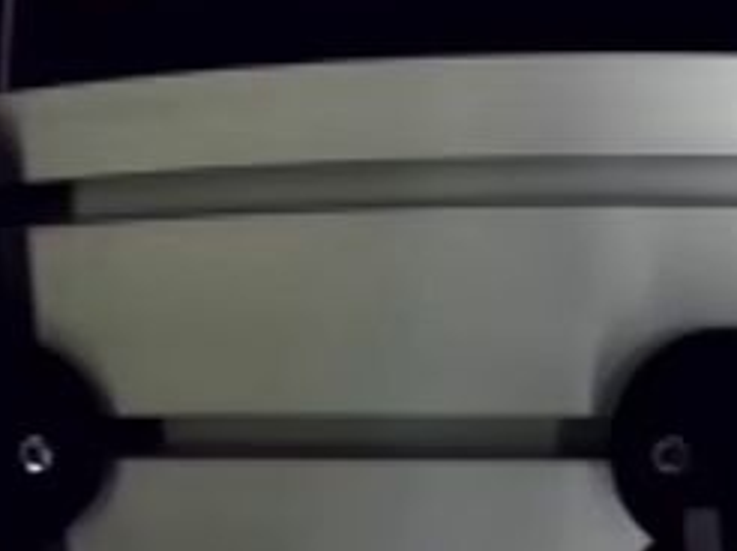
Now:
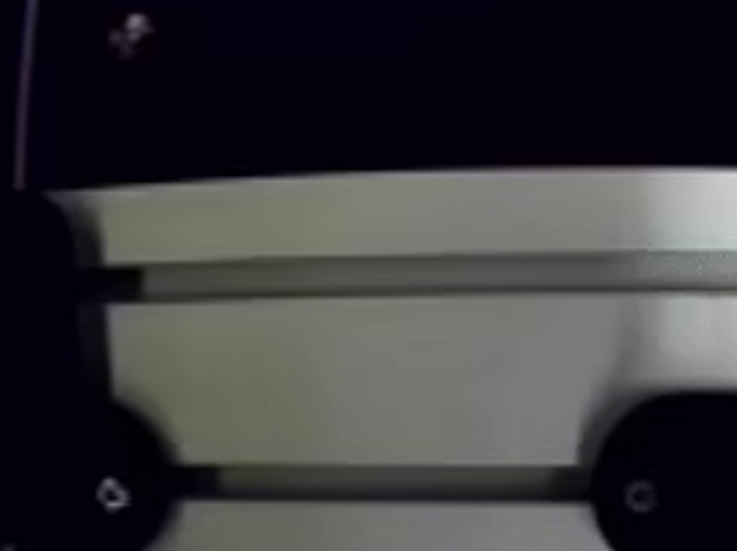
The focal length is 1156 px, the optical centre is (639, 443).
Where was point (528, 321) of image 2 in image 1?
[532, 241]
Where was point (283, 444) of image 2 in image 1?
[237, 391]
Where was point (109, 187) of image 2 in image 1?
[33, 89]
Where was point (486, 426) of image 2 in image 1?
[481, 368]
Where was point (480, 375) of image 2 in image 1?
[473, 306]
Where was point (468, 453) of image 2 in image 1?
[459, 401]
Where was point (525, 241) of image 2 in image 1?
[528, 142]
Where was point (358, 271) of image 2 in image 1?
[326, 182]
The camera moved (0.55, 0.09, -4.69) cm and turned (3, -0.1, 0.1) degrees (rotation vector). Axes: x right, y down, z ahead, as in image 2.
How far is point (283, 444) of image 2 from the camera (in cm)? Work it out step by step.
Same point in image 1: (237, 391)
Lens distortion: too large to triangulate
Depth ≈ 27.0 cm
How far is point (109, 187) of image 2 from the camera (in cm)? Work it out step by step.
Same point in image 1: (33, 89)
Lens distortion: too large to triangulate
Depth ≈ 25.5 cm
